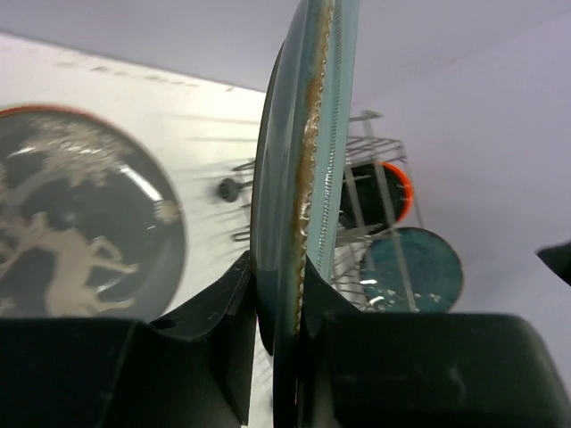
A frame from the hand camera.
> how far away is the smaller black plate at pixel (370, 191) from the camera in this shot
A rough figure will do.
Roughly 71 centimetres.
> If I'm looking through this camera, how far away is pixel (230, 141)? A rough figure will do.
Roughly 56 centimetres.
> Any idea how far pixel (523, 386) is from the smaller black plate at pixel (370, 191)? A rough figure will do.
Roughly 70 centimetres.
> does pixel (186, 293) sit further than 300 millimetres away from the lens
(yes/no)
Yes.
